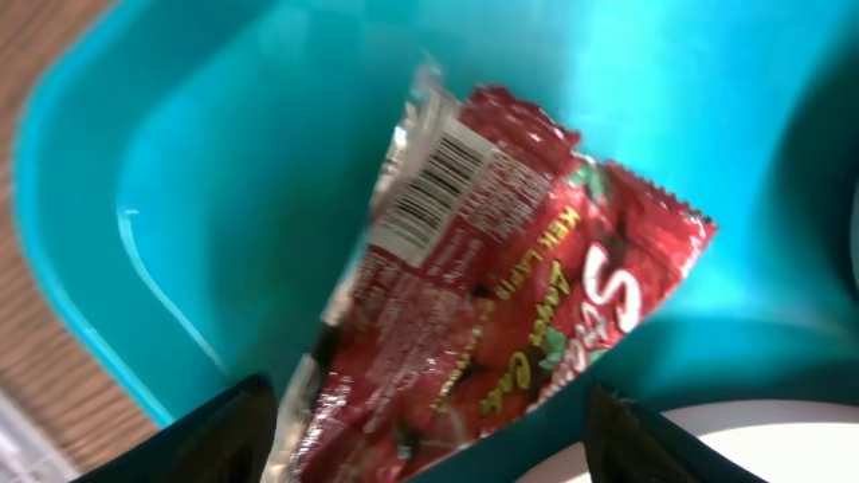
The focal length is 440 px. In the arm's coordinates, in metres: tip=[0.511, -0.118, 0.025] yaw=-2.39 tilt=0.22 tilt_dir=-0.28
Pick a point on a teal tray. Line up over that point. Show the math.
Teal tray: at (176, 201)
Spot straight below the gripper: (429, 386)
Error right in the picture ≈ -0.071 m
Error up in the picture ≈ 0.037 m
Picture right, in the arm's axes = (cos(yaw), sin(yaw)) = (cos(-2.39), sin(-2.39)) = (-0.731, -0.683)
Picture up, in the arm's axes = (-sin(yaw), cos(yaw)) = (0.683, -0.731)
Move = error right × picture right + error up × picture up = -0.071 × (-0.731, -0.683) + 0.037 × (0.683, -0.731) = (0.077, 0.021) m
New position = tip + move = (0.511, -0.118) + (0.077, 0.021) = (0.588, -0.097) m
Length of the move = √(0.077² + 0.021²) = 0.080 m
Lined up before moving (within 0.02 m)? 0.080 ≥ 0.02, so no
